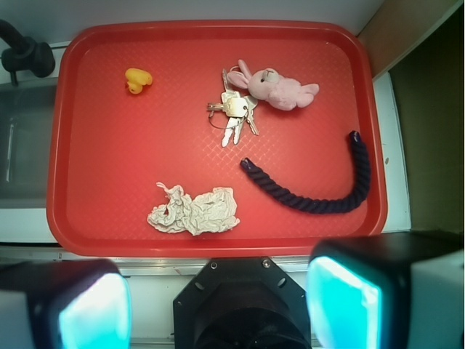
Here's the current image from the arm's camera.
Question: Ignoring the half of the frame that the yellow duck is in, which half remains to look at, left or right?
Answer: right

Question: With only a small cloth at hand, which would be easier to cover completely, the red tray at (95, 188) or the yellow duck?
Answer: the yellow duck

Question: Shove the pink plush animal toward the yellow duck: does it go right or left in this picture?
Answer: left

